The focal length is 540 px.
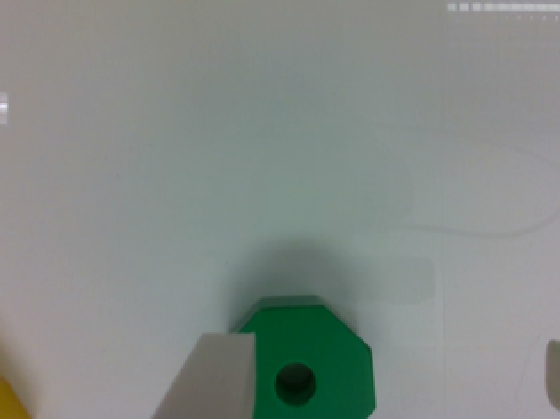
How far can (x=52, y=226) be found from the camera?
23.9cm

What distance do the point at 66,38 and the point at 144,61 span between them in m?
0.036

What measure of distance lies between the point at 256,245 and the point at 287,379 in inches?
2.28

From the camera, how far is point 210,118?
0.240 m

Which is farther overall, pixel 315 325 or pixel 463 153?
pixel 463 153

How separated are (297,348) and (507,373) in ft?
0.321

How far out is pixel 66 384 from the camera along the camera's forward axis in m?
0.238

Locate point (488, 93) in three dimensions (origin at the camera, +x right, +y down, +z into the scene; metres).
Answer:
(0.092, -0.051, 0.241)

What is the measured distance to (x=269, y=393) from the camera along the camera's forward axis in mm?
213

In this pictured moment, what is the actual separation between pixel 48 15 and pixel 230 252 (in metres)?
0.131

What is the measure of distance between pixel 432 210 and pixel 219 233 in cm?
9.4

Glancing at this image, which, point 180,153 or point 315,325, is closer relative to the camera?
point 315,325

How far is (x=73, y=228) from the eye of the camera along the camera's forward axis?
0.784 ft

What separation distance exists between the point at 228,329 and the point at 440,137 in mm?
126

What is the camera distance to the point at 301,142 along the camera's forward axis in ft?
0.788

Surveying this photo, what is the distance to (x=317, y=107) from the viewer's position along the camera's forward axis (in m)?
0.240

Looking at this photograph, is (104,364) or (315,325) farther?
(104,364)

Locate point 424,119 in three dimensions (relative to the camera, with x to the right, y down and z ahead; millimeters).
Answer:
(64, -40, 241)

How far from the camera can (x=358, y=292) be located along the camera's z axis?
0.239 m

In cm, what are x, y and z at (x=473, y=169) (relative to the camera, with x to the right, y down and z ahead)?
(8.5, -1.8, 24.1)

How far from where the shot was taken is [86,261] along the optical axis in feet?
0.783
